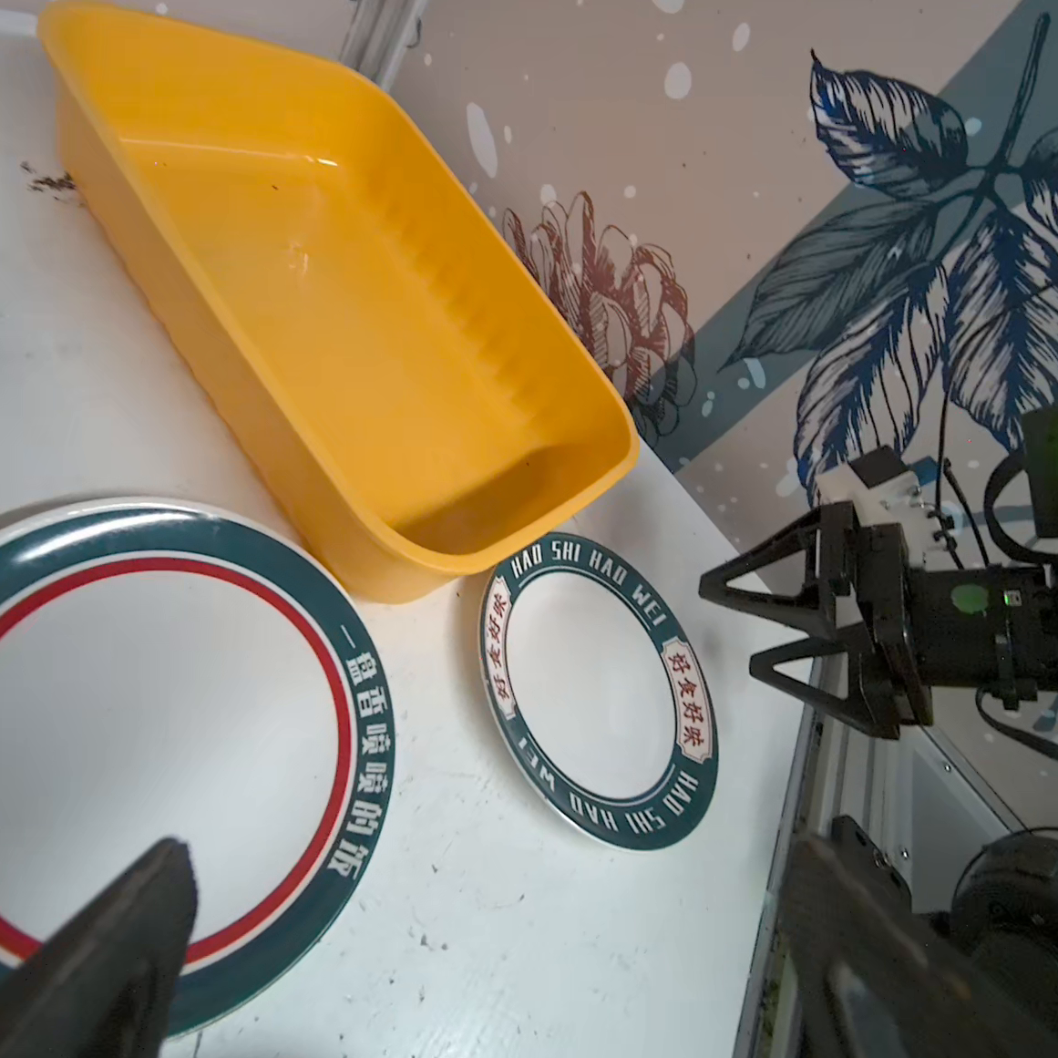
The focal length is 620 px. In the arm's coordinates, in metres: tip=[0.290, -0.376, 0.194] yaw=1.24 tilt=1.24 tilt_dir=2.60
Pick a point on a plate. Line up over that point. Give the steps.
Plate: pixel (122, 683)
Where the gripper would land: (213, 985)
Gap right in the image ≈ -0.056 m
Gap up in the image ≈ 0.087 m
Image right, in the arm's axes = (cos(yaw), sin(yaw)) = (cos(1.24), sin(1.24)) = (0.325, 0.946)
Image up, in the arm's axes = (-sin(yaw), cos(yaw)) = (-0.946, 0.325)
Move = gap right * image right + gap up * image up = -0.056 * (0.325, 0.946) + 0.087 * (-0.946, 0.325) = (-0.101, -0.025) m
Goal = tip + move = (0.290, -0.376) + (-0.101, -0.025) = (0.189, -0.401) m
Length of the move = sqrt((-0.101)^2 + (-0.025)^2) = 0.104 m
Lined up before moving (within 0.02 m)? 0.104 >= 0.02, so no
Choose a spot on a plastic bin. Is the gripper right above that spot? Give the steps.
Plastic bin: pixel (420, 406)
Where the gripper would land: (213, 985)
Gap right in the image ≈ 0.053 m
Gap up in the image ≈ 0.299 m
Image right, in the arm's axes = (cos(yaw), sin(yaw)) = (cos(1.24), sin(1.24)) = (0.325, 0.946)
Image up, in the arm's axes = (-sin(yaw), cos(yaw)) = (-0.946, 0.325)
Move = gap right * image right + gap up * image up = 0.053 * (0.325, 0.946) + 0.299 * (-0.946, 0.325) = (-0.266, 0.147) m
Goal = tip + move = (0.290, -0.376) + (-0.266, 0.147) = (0.024, -0.229) m
Length of the move = sqrt((-0.266)^2 + 0.147^2) = 0.304 m
Lined up (within 0.02 m)? 0.304 >= 0.02, so no
